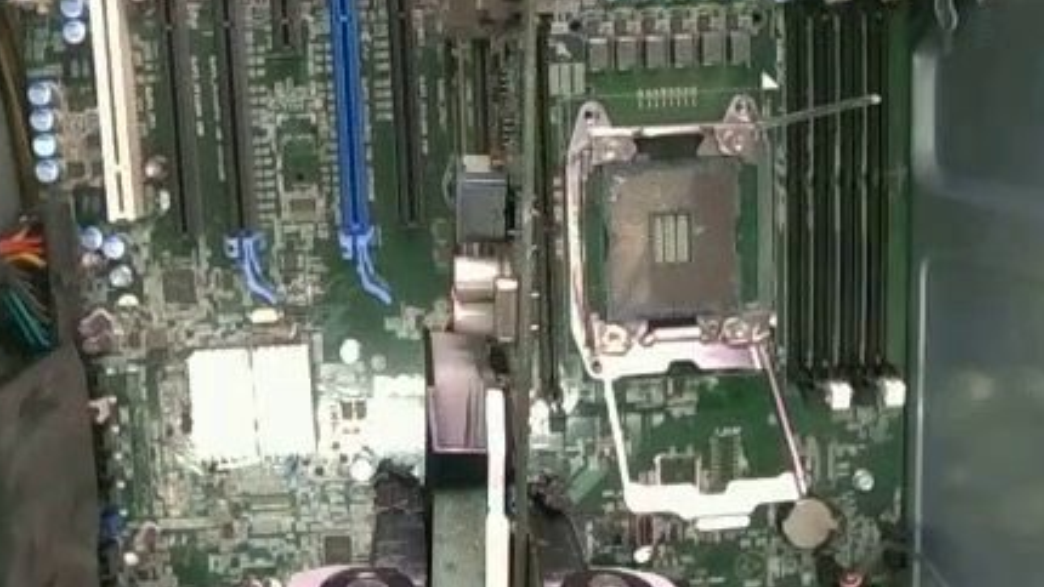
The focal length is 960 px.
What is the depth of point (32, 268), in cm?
32.2
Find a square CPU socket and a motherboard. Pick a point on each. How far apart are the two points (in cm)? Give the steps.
Square CPU socket: pixel (673, 214), depth ~ 35.3 cm
Motherboard: pixel (273, 129), depth ~ 34.6 cm
Gap in the image plane ~ 15.0 cm
Depth gap = 35.3 - 34.6 = 0.7 cm
Total distance = sqrt(gap in the image plane**2 + depth gap**2) = sqrt(15.0**2 + 0.7**2) = 15.0 cm
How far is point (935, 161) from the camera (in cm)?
34.3
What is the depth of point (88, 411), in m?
0.334
